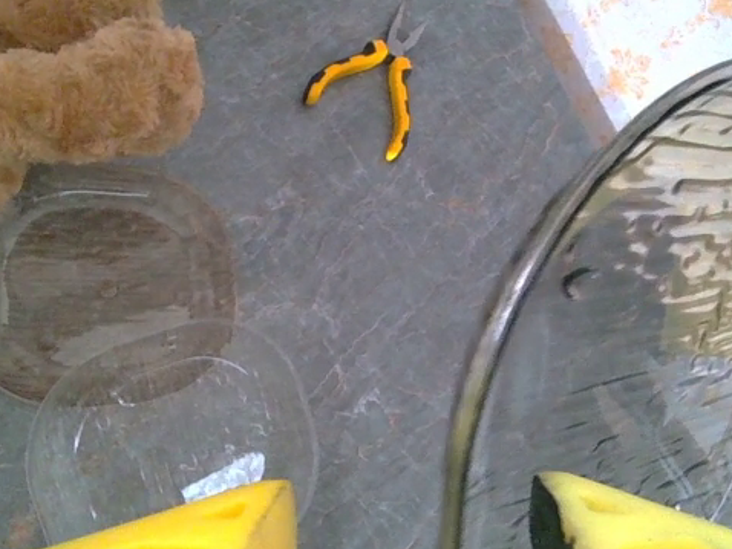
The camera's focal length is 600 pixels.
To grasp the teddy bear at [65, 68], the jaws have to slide left.
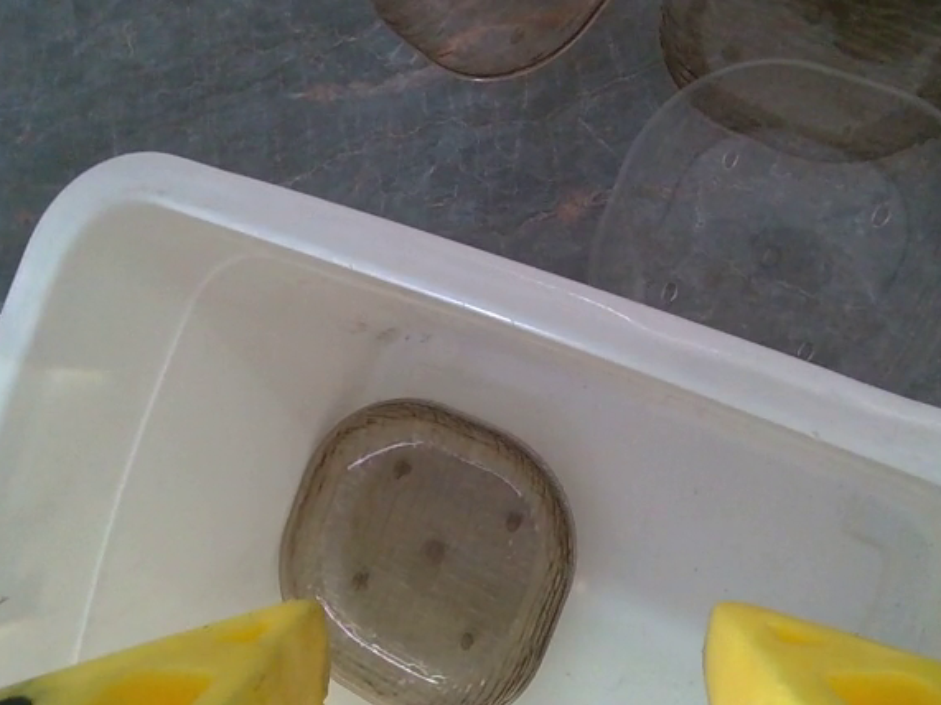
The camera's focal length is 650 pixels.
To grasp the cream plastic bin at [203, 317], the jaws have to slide left.
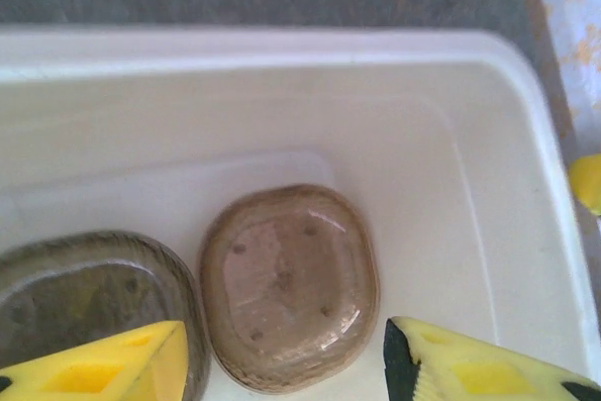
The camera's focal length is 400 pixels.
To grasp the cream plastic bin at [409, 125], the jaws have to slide right.
